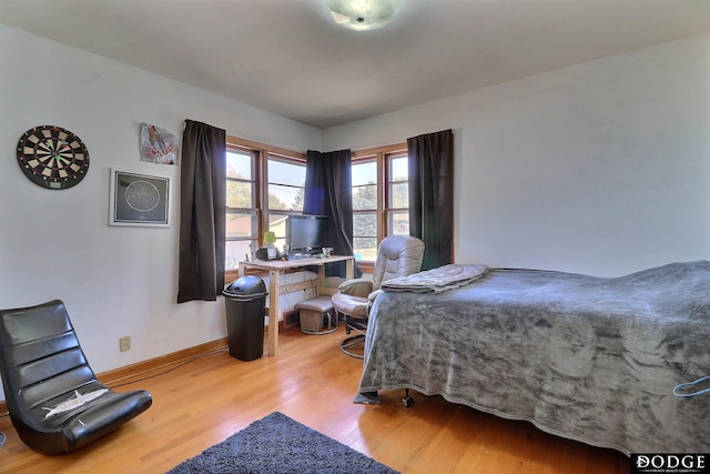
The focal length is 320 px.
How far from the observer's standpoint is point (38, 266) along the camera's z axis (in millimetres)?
2195

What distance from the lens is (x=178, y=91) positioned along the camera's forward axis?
2.91m

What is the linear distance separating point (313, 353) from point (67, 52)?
3039 millimetres

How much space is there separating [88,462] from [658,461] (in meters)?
2.61

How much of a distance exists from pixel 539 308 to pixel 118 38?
3.19m

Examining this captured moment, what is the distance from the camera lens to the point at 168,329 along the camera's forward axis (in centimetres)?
284

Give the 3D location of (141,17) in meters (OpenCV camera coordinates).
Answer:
(-1.33, -1.37, 2.01)

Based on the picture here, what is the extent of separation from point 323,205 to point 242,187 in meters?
1.09

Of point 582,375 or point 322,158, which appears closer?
point 582,375

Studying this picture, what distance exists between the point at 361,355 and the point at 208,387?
1292 mm

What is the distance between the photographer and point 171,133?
286 cm

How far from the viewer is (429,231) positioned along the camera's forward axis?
11.1ft

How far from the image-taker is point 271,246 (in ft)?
11.4

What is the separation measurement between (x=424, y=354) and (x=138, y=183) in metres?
2.59

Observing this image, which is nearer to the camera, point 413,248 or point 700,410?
point 700,410

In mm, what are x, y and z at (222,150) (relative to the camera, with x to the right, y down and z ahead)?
(-1300, -849, 3150)

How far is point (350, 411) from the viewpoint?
80.4 inches

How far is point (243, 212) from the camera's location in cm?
357

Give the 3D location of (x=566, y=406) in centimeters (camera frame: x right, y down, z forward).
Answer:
(102, 82, 155)

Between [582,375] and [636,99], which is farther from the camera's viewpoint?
[636,99]

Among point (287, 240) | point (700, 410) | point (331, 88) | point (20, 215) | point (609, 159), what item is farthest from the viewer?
point (287, 240)

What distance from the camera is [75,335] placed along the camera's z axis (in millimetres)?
2119

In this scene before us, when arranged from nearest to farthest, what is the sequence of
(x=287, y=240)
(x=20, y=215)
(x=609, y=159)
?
1. (x=20, y=215)
2. (x=609, y=159)
3. (x=287, y=240)
